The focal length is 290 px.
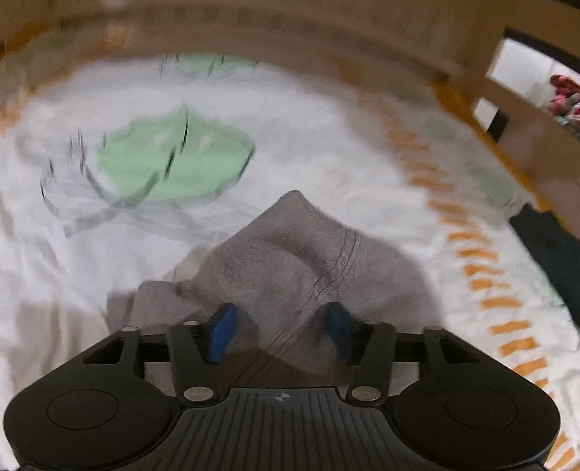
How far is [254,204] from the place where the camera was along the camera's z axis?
0.936ft

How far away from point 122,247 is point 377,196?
0.977 ft

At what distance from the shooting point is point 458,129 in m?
0.71

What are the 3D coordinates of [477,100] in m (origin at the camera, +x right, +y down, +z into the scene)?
(0.777, -0.565, 0.886)

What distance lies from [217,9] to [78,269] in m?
1.03

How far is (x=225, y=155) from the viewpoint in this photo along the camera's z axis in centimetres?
33.8

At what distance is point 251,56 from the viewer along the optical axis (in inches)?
27.64

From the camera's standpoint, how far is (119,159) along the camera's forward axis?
11.55 inches

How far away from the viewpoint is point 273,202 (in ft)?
0.96

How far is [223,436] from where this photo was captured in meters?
0.04

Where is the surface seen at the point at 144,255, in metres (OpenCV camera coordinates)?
(-0.119, 0.015, 0.211)

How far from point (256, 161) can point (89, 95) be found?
1.281 feet

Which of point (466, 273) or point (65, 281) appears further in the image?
point (466, 273)

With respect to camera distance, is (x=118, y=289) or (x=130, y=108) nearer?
(x=118, y=289)

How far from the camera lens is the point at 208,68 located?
567mm

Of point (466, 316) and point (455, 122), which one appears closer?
point (466, 316)

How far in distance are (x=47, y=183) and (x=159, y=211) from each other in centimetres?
15.1
